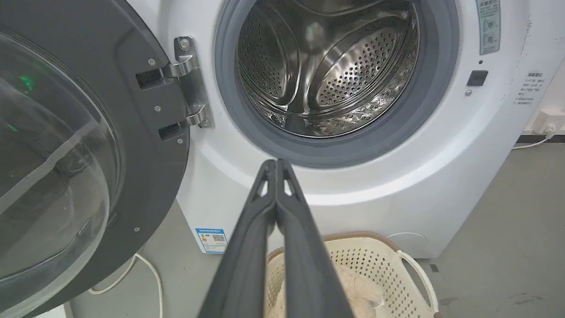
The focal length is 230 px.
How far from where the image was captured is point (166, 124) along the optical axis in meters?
0.308

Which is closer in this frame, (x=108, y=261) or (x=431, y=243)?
(x=108, y=261)

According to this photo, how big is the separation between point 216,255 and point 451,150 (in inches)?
24.14

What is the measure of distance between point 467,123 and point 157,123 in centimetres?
46.4

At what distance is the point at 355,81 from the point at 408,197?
416mm

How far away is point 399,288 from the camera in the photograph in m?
0.466

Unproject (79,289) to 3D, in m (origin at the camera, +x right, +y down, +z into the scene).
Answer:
(-0.300, 0.193, 0.325)

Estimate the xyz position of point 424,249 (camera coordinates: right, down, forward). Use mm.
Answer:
(340, 217, 543)

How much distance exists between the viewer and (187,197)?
479 mm

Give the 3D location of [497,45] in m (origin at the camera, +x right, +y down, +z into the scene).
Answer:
(0.285, -0.150, 0.282)

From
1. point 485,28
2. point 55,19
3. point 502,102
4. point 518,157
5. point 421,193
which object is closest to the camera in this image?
point 55,19

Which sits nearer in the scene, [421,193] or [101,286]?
[421,193]

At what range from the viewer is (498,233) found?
64.0cm

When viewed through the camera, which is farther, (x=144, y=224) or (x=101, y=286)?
(x=101, y=286)

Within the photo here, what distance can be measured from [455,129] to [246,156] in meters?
0.357

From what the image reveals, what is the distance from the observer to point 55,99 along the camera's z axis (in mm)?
215

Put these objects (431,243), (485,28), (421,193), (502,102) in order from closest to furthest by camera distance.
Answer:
(485,28)
(502,102)
(421,193)
(431,243)

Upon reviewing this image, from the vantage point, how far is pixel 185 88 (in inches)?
13.34

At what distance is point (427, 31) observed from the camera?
294mm

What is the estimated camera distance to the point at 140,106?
27.6 cm

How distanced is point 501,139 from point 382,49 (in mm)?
422

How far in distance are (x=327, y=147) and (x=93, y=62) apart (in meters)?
0.373

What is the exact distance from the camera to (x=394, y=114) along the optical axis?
40.2cm
